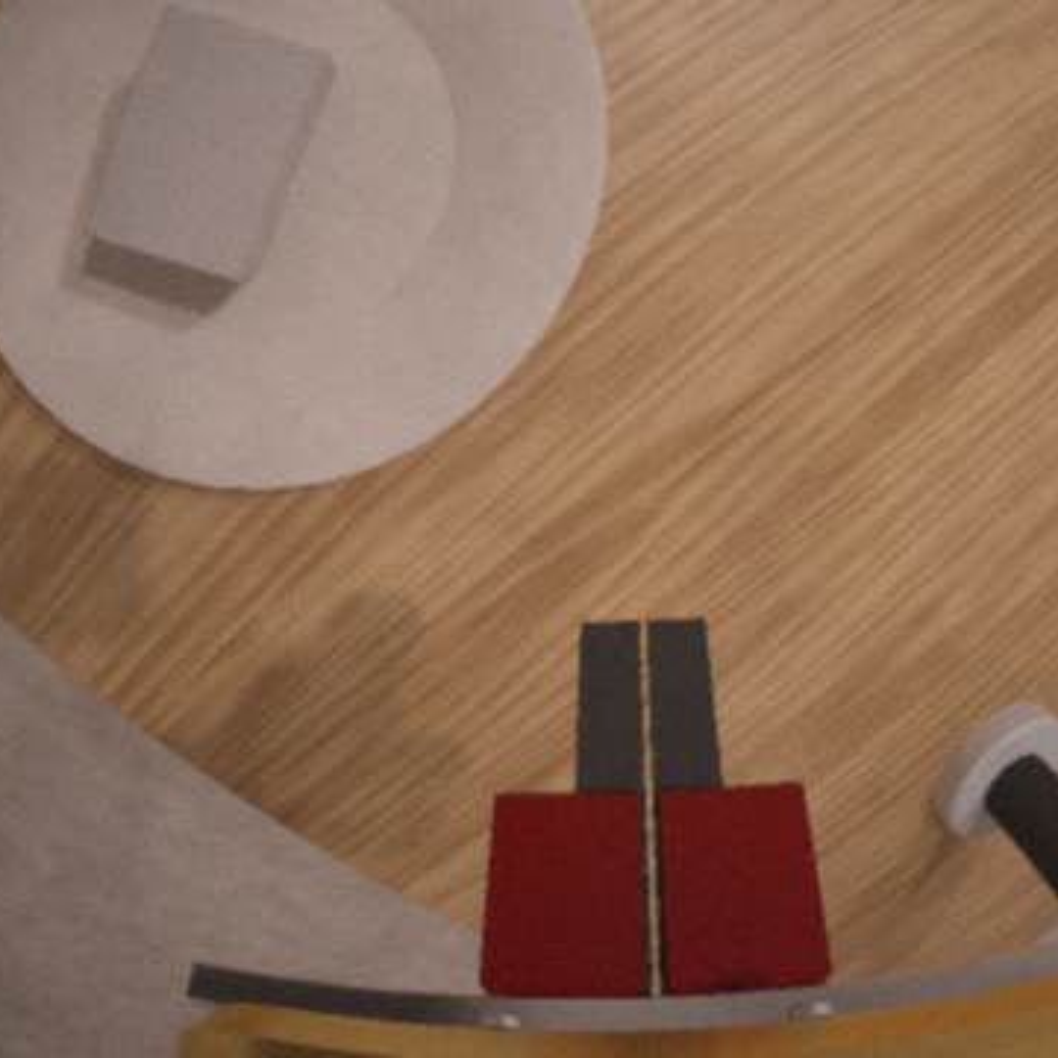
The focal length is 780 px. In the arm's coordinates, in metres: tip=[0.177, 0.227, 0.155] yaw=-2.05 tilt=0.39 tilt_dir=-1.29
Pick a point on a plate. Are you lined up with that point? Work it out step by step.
Plate: pixel (360, 254)
Spot straight below the gripper: (518, 420)
Gap right in the image ~ -0.043 m
Gap up in the image ~ 0.060 m
Image right, in the arm's axes = (cos(yaw), sin(yaw)) = (cos(-2.05), sin(-2.05)) = (-0.461, -0.887)
Image up, in the arm's axes = (-sin(yaw), cos(yaw)) = (0.887, -0.461)
Move = gap right * image right + gap up * image up = -0.043 * (-0.461, -0.887) + 0.060 * (0.887, -0.461) = (0.073, 0.010) m
Goal = tip + move = (0.177, 0.227) + (0.073, 0.010) = (0.250, 0.237) m
Length of the move = sqrt(0.073**2 + 0.010**2) = 0.074 m
Lined up (within 0.02 m)? 0.074 >= 0.02, so no
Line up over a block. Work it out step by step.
Block: pixel (210, 142)
Spot straight below the gripper: (518, 420)
Gap right in the image ~ -0.075 m
Gap up in the image ~ 0.096 m
Image right, in the arm's axes = (cos(yaw), sin(yaw)) = (cos(-2.05), sin(-2.05)) = (-0.461, -0.887)
Image up, in the arm's axes = (-sin(yaw), cos(yaw)) = (0.887, -0.461)
Move = gap right * image right + gap up * image up = -0.075 * (-0.461, -0.887) + 0.096 * (0.887, -0.461) = (0.120, 0.022) m
Goal = tip + move = (0.177, 0.227) + (0.120, 0.022) = (0.297, 0.249) m
Length of the move = sqrt(0.120**2 + 0.022**2) = 0.122 m
Lined up before the move (within 0.02 m)? 0.122 >= 0.02, so no
